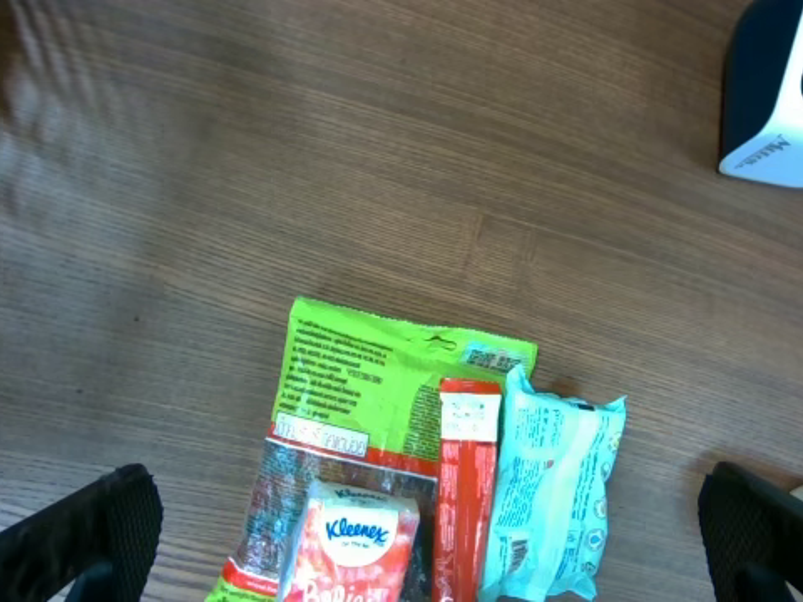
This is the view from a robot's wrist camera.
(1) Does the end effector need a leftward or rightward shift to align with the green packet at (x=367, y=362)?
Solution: Left.
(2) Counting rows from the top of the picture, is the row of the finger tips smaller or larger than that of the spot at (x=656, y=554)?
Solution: Smaller.
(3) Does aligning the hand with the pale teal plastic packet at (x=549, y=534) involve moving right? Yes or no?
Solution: Yes.
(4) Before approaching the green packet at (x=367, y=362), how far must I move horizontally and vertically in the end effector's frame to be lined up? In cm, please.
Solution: Left: 3.4 centimeters / down: 8.2 centimeters.
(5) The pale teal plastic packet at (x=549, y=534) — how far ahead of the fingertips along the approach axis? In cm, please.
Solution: 13.7 centimeters.
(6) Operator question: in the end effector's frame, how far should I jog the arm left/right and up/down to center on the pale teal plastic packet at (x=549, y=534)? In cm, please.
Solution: Right: 6.4 centimeters / down: 16.9 centimeters.
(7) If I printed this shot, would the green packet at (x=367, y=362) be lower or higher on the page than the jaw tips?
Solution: Higher.
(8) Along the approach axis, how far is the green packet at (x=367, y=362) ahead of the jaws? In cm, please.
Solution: 17.2 centimeters.
